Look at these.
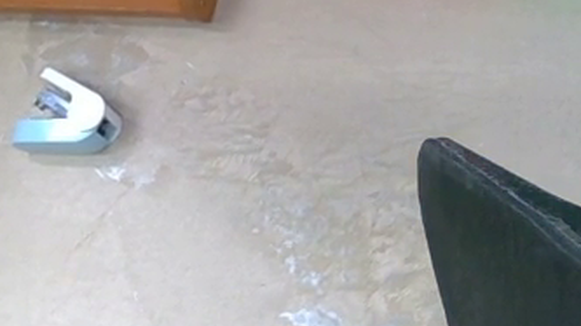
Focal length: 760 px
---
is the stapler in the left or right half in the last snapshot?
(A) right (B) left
(B)
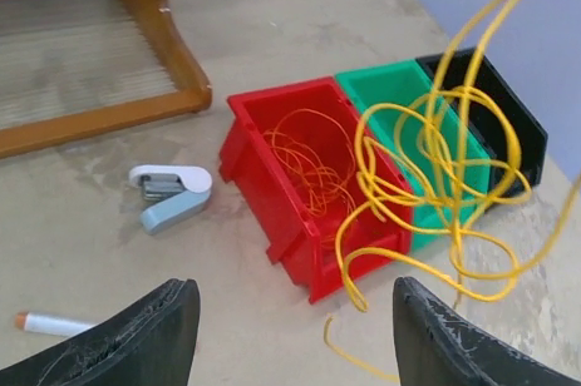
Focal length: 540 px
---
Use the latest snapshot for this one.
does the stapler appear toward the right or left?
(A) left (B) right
(A)
